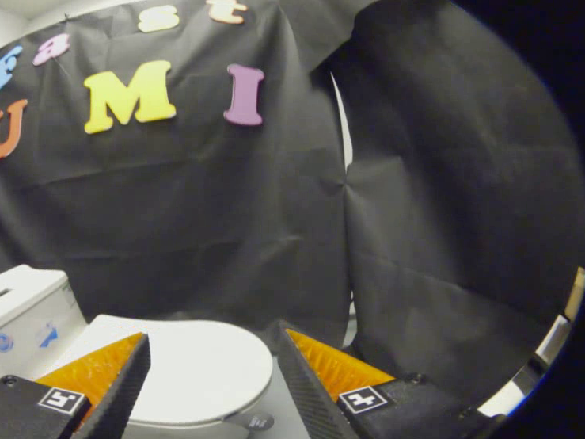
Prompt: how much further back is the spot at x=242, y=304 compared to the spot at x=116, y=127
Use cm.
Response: About 26.4 cm.

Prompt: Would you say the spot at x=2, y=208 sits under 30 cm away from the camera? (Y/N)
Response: N.

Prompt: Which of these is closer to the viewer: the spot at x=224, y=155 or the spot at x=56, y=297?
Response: The spot at x=56, y=297 is closer to the camera.

